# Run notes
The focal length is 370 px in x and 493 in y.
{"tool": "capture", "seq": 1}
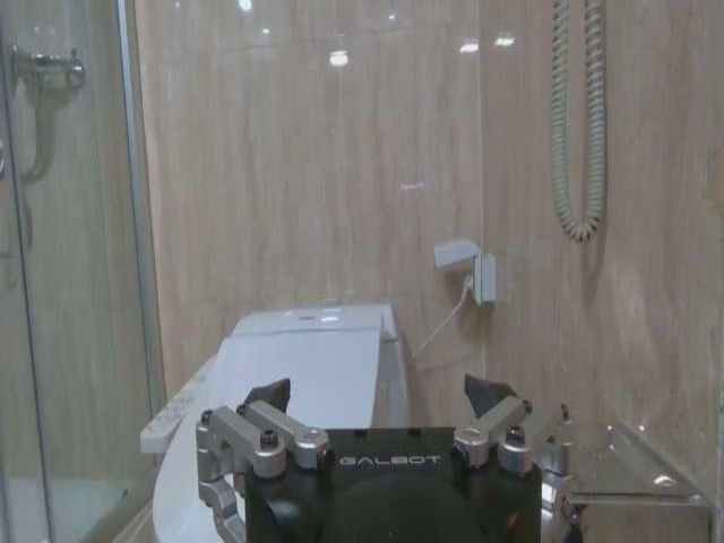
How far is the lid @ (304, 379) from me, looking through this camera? 756 mm
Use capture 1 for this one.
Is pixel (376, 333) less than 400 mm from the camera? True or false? false
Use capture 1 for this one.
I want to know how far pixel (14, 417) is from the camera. 807 mm
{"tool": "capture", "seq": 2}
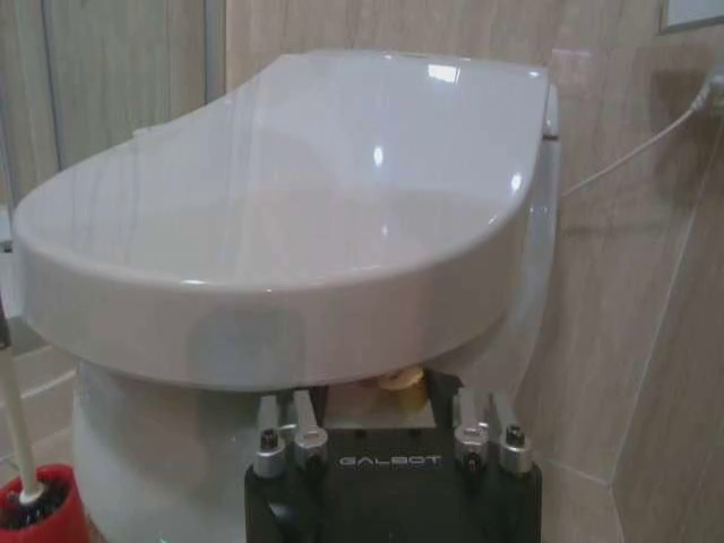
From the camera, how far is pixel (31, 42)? 617 mm
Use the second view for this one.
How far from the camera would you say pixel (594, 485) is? 702 mm
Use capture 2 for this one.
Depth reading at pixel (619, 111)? 643 mm
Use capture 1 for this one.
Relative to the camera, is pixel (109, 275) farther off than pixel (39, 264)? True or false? true
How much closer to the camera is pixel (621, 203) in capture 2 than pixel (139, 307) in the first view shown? 526 mm
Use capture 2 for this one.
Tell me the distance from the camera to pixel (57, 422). 679 mm
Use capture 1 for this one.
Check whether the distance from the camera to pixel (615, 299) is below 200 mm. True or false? false
